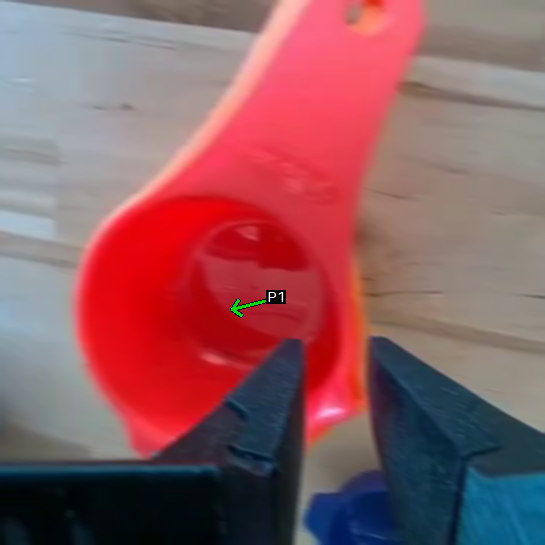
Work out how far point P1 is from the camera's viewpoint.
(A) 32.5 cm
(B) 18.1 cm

B

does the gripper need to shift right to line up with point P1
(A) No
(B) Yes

A

